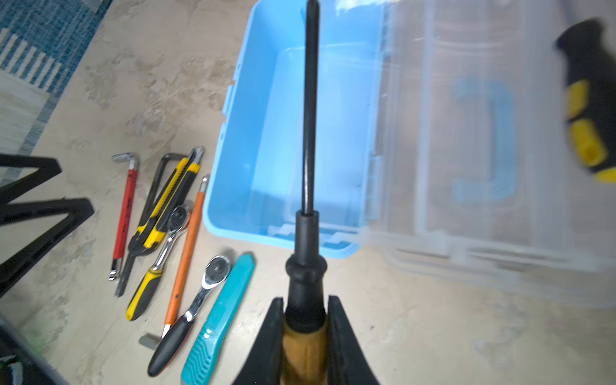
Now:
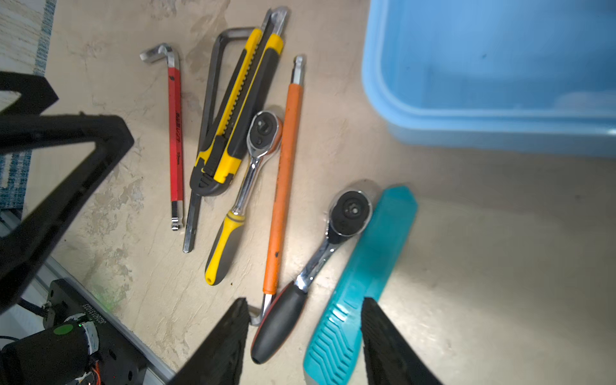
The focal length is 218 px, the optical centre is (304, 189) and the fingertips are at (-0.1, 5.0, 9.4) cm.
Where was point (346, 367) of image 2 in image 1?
[205, 370]
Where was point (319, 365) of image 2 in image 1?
[189, 371]
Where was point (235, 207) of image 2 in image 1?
[154, 265]
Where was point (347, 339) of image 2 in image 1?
[208, 350]
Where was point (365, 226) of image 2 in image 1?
[226, 277]
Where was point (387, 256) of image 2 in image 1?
[235, 295]
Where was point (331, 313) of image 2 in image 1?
[201, 334]
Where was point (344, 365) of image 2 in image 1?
[204, 369]
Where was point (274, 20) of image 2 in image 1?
[195, 154]
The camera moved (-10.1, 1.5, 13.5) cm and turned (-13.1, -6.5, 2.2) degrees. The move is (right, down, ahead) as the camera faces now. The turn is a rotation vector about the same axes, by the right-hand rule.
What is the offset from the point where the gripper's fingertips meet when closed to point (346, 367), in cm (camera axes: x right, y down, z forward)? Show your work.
In image 1: (205, 370)
Lens distortion: small
With the camera's turn undone = (205, 370) rotated by (13.1, 6.5, -2.2) degrees = (250, 296)
Shift in x = 250 - 346 = -96 px
Pixels from centre = 250 - 304 = -54 px
Depth = (focal length · move right - pixels from centre · move ahead) / shift = (218 · (-10.1) - (-54) · 13.5) / (-96) = (-2201.8 - (-729)) / (-96) = -1472.8 / (-96) = 15.3 cm
Right of the camera ≈ 2.9 cm
Down from the camera ≈ 11.7 cm
From the fingertips = (right, down, depth) - fingertips = (2.9, 11.7, 15.3) - (-0.1, 5.0, 9.4) = (3.0, 6.7, 5.9) cm
Would the fingertips close on that exact spot? no
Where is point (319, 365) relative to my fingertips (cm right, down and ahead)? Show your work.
In image 1: (189, 371)
Lens distortion: small
With the camera's turn undone = (189, 371) rotated by (13.1, 6.5, -2.2) degrees = (237, 296)
Shift in x = 237 - 319 = -82 px
Pixels from centre = 237 - 304 = -67 px
Depth = (focal length · move right - pixels from centre · move ahead) / shift = (218 · (-10.1) - (-67) · 13.5) / (-82) = (-2201.8 - (-904.5)) / (-82) = -1297.3 / (-82) = 15.8 cm
Right of the camera ≈ 1.1 cm
Down from the camera ≈ 12.0 cm
From the fingertips = (right, down, depth) - fingertips = (1.1, 12.0, 15.8) - (-0.1, 5.0, 9.4) = (1.2, 7.0, 6.4) cm
Would the fingertips close on that exact spot? no
